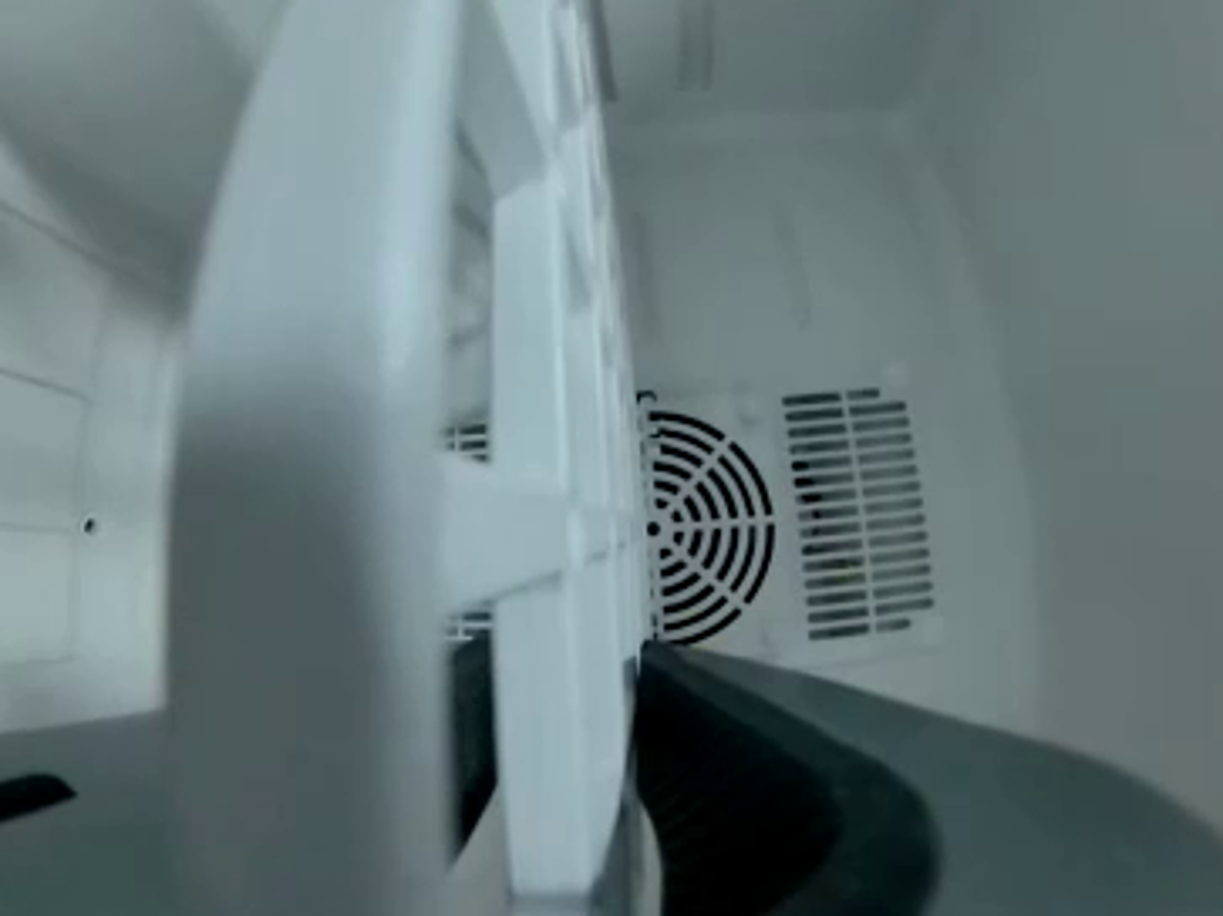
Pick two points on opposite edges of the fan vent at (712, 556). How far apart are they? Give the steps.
Actual span ≈ 6.9 cm
Edge pixels: (705, 422), (717, 630)
Span in pixels = √((717 − 705)² + (630 − 422)²) = 208 px
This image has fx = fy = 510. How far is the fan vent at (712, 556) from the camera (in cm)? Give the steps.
Depth = focal length × actual span ÷ span in pixels = 510 × 6.9 ÷ 208 = 16.9 cm
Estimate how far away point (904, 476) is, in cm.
15.9
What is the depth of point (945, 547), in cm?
15.1
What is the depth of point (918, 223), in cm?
17.4
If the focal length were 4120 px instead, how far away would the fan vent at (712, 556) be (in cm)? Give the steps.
Depth = focal length × actual span ÷ span in pixels = 4120 × 6.9 ÷ 208 = 136.7 cm
